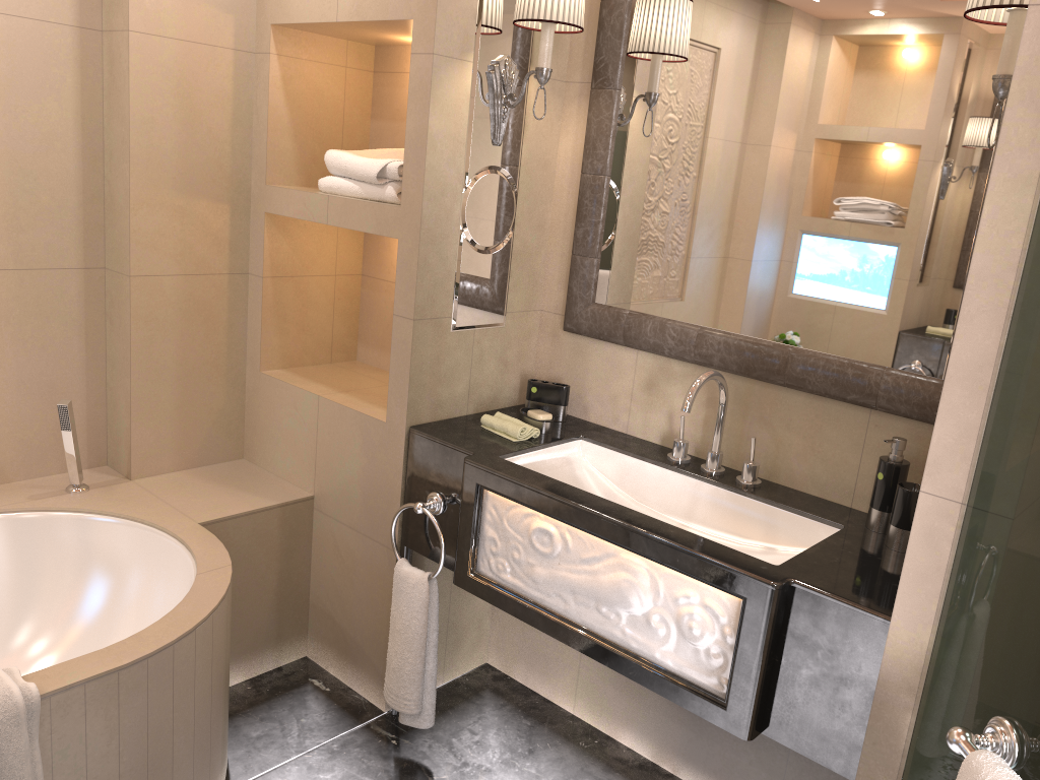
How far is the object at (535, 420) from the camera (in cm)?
246.6
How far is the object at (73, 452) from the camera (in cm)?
246.7
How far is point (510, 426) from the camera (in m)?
2.37
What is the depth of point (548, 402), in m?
2.53
